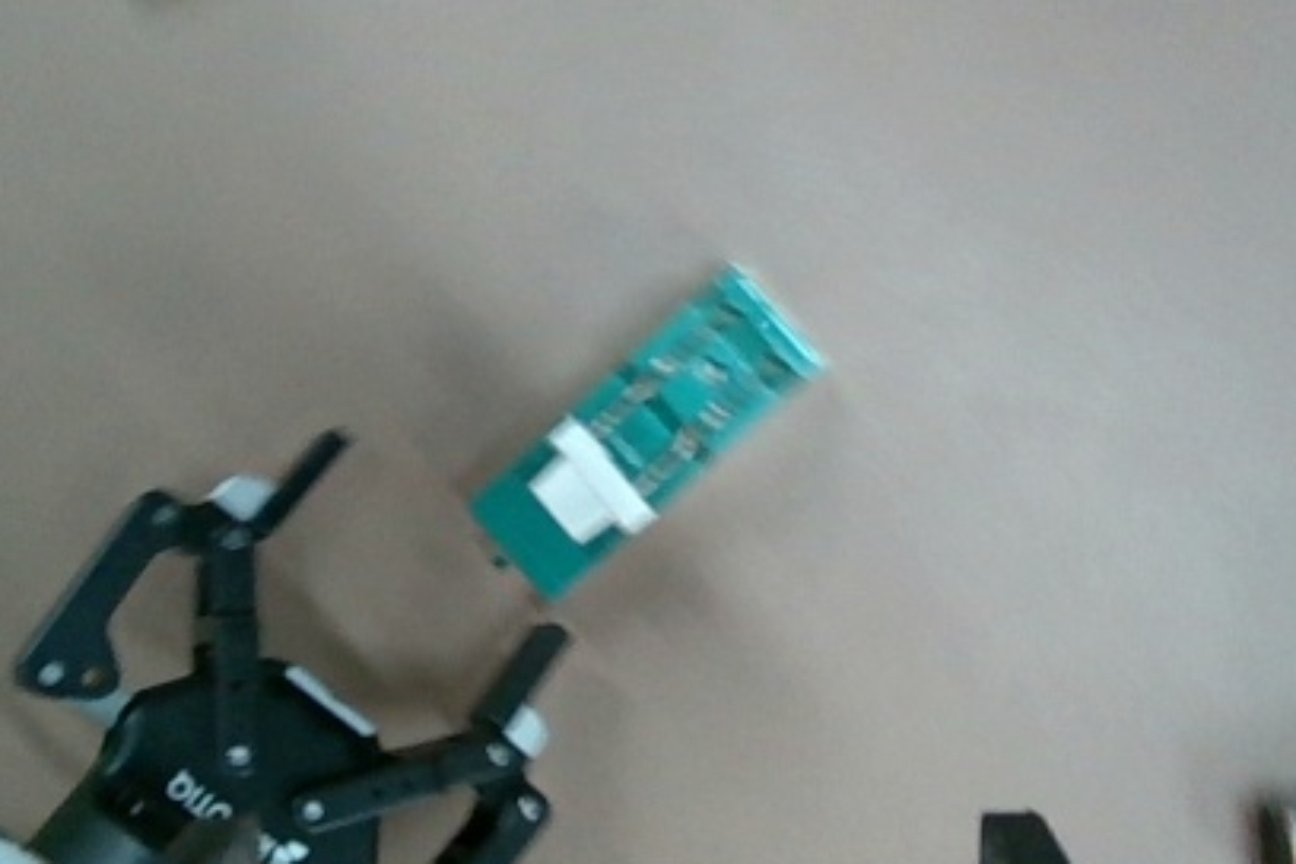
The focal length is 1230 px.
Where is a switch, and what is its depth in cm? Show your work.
Position in the image: (646, 430)
Endpoints: (496, 563), (784, 308)
Size in pixels = sqrt((784 - 496)^2 + (563 - 308)^2) = 385 px
Physical size: about 12.6 cm
Depth = focal length * physical size / size in pixels = 1230 * 12.6 / 385 = 40.3 cm
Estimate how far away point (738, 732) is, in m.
0.430
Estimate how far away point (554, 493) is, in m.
0.400
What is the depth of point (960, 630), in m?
0.425
